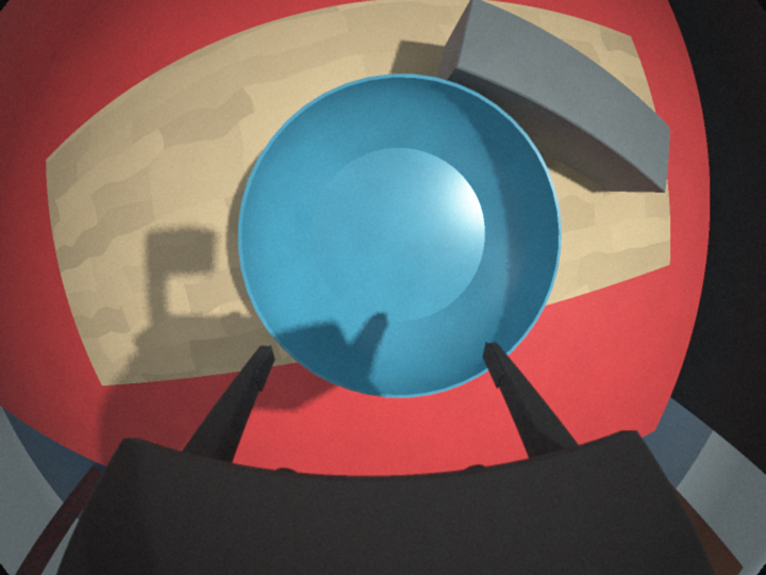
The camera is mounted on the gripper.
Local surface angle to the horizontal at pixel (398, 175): 0°
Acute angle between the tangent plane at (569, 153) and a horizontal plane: 90°
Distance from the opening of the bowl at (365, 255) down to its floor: 1.6 in
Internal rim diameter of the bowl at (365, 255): 5.9 in
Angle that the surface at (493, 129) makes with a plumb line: 22°
